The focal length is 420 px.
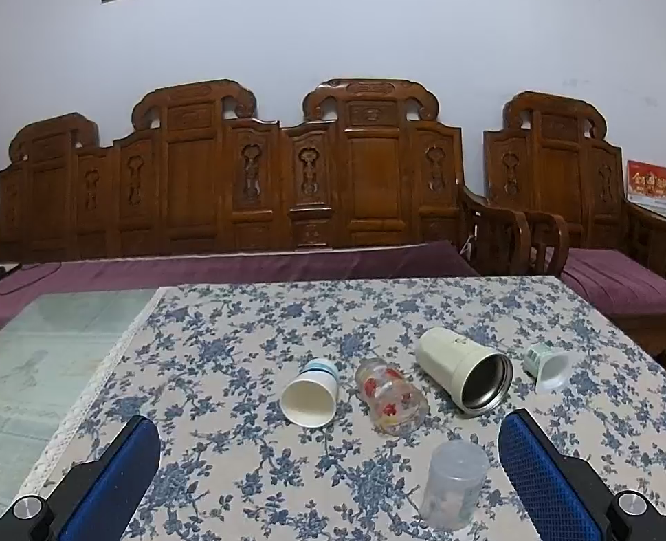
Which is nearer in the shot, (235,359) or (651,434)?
(651,434)

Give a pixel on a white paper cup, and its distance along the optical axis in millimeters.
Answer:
(308, 393), 508 millimeters

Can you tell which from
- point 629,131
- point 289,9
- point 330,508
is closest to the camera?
point 330,508

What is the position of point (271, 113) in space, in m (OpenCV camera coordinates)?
(-0.242, -0.623, 1.577)

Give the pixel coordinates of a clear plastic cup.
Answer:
(456, 482)

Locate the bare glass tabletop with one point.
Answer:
(56, 352)

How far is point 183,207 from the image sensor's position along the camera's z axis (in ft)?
5.213

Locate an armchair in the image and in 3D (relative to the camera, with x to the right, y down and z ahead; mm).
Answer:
[606, 214], at (1213, -266, 1585)

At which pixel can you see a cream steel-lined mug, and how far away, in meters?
(463, 370), 0.502 meters

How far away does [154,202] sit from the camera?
158.6 centimetres

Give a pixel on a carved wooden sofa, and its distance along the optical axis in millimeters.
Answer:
[262, 188], 1588 millimeters

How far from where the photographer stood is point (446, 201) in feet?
5.254

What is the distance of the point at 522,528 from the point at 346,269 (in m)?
1.076

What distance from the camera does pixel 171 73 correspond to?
4.951ft

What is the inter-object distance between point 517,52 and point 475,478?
1.740m

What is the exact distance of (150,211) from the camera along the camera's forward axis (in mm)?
1589

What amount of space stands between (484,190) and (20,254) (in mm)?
2109

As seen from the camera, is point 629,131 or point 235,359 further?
point 629,131

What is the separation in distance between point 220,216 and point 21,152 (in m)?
1.085

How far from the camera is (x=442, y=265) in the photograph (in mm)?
1400

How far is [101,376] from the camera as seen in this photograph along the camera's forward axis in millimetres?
609

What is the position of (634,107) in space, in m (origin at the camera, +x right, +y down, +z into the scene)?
(1.420, -0.799, 1.522)

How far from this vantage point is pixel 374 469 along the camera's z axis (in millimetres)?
443
